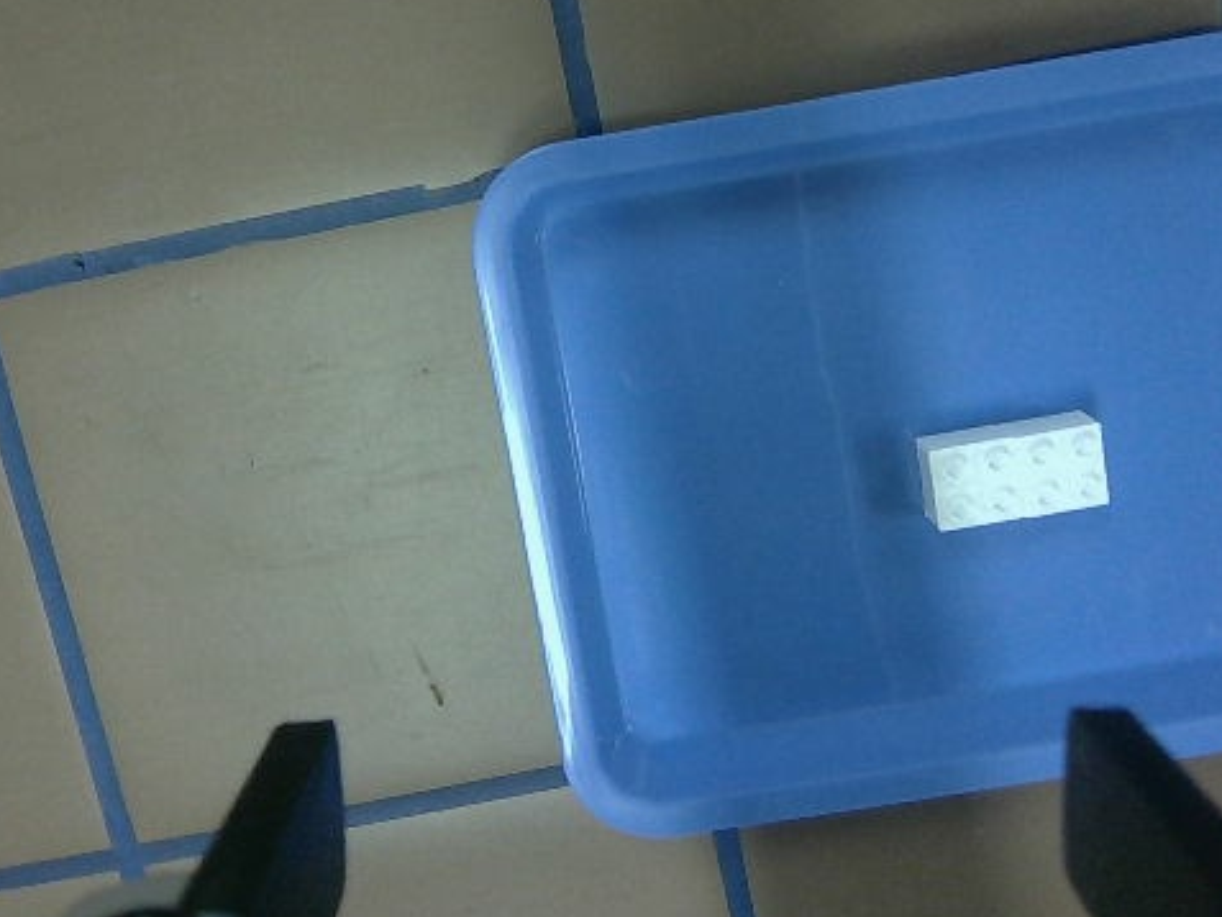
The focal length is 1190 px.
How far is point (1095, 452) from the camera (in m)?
0.438
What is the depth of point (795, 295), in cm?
45.1
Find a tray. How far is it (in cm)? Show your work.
Pixel: (544, 544)
Edges: (928, 83), (1044, 781)
Span in the image = sqrt((1044 - 928)**2 + (781 - 83)**2) = 708 px
Actual span ~ 26.5 cm
Distance from the camera = focal length * actual span / span in the image = 1190 * 26.5 / 708 = 44.5 cm
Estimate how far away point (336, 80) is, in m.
0.438
